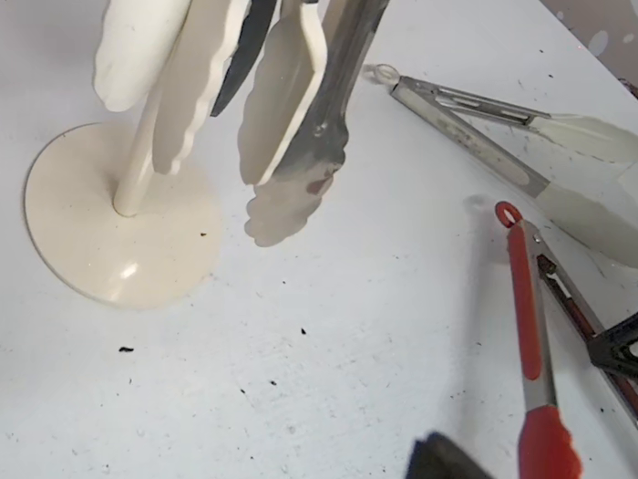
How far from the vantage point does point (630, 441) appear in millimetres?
521

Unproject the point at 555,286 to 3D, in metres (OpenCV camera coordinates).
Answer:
(0.158, 0.026, 0.551)

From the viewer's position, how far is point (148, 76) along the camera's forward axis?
9.14 inches

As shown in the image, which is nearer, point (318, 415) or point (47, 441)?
point (47, 441)

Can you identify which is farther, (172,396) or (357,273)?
(357,273)

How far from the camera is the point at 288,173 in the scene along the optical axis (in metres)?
0.286

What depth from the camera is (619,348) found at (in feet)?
1.620

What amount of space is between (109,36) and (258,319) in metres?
0.246

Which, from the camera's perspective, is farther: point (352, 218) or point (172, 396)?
point (352, 218)

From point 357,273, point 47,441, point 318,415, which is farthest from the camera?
point 357,273

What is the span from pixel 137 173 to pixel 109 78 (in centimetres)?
15.6

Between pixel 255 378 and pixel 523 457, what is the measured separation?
15.0 cm

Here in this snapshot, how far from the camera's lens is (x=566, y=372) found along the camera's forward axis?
52.6 centimetres

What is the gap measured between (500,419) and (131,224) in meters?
0.261

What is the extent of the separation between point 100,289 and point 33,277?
43 millimetres

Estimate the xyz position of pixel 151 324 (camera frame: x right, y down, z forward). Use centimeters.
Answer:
(-10.3, 5.1, 38.8)

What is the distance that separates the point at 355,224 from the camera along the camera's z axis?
0.510 meters

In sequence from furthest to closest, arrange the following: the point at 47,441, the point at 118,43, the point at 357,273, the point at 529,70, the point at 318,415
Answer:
1. the point at 529,70
2. the point at 357,273
3. the point at 318,415
4. the point at 47,441
5. the point at 118,43

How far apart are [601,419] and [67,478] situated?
358 millimetres

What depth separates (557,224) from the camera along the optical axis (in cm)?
61.0

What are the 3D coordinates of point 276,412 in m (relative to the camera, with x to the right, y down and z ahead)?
(-0.030, 0.095, 0.402)

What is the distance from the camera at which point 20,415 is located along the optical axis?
323 millimetres

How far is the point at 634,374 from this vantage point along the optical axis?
486mm
